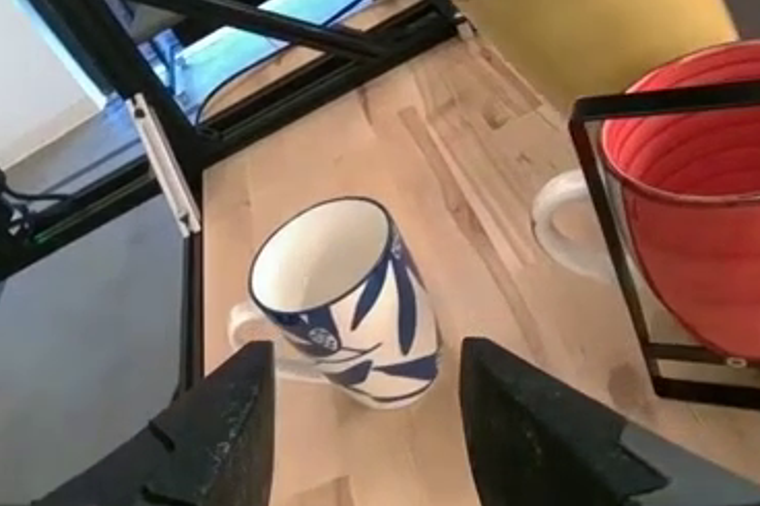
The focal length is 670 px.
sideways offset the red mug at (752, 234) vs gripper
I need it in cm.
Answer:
Something like 12.9 cm to the right.
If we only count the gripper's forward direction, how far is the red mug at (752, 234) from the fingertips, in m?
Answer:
Still 0.102 m.
